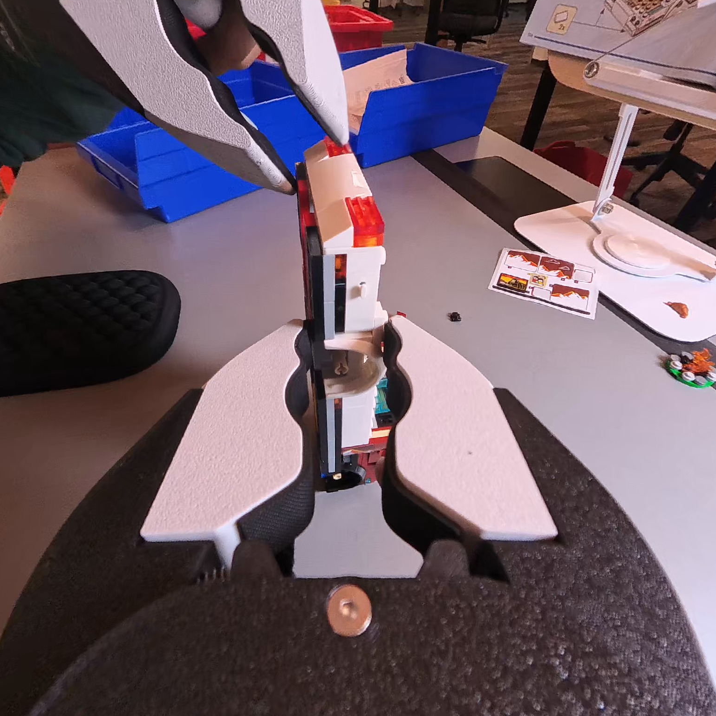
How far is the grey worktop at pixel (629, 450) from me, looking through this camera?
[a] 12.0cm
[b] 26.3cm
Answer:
b
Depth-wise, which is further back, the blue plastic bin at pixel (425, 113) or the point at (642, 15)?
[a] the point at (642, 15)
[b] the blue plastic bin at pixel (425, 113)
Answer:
b
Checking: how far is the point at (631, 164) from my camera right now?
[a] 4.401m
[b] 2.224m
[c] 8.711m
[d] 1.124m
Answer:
b
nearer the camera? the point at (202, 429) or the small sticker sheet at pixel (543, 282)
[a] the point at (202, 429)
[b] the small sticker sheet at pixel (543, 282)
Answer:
a
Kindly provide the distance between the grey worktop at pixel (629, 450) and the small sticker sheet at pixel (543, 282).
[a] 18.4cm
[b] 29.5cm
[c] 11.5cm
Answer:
a
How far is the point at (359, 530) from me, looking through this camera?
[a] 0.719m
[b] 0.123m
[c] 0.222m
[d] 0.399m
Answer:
c
